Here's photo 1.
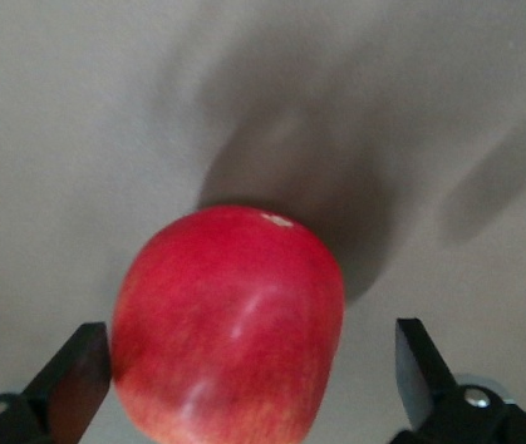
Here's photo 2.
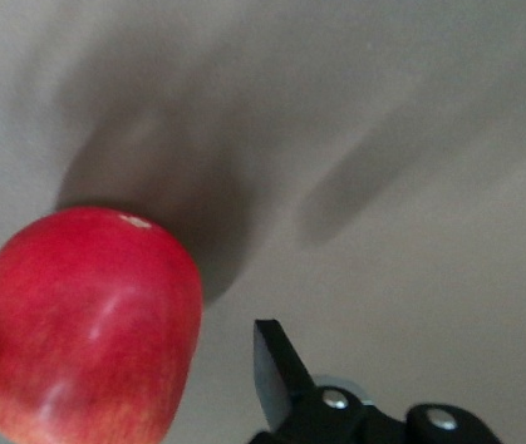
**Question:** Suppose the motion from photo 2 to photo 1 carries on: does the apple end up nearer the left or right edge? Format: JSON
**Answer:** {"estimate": "right"}

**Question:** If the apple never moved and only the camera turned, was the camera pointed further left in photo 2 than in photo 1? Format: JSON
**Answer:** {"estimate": "no"}

